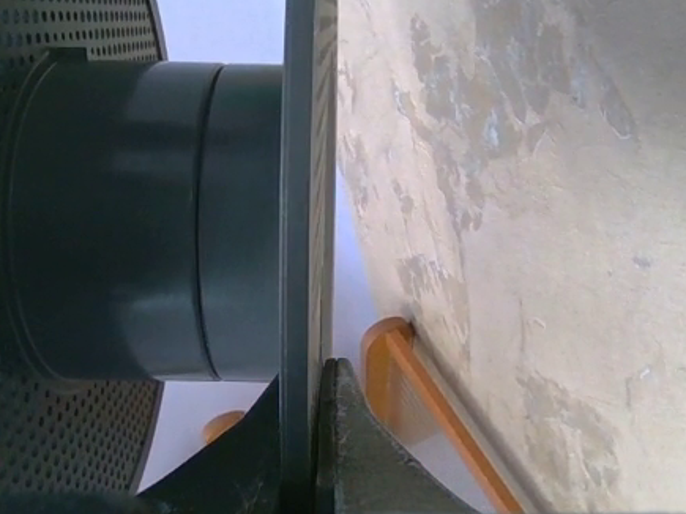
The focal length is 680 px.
What's the length of the vector from the point at x=339, y=391 to the point at x=535, y=279 (metres)? Around 0.256 m, point to point.
How far is it from the point at x=418, y=320 over to the point at x=625, y=74 (metres)? I'd say 0.292 m.
Tell me how far into the scene the point at x=434, y=224 sits, measured from the camera. Use metres. It's about 0.441 m away.
